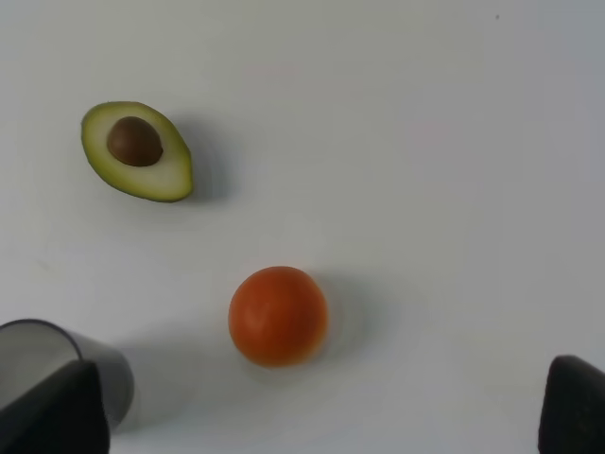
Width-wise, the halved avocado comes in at 7.3 centimeters.
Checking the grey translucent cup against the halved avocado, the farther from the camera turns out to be the halved avocado.
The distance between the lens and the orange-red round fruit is 36.0 centimeters.
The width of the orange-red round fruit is 6.5 centimeters.
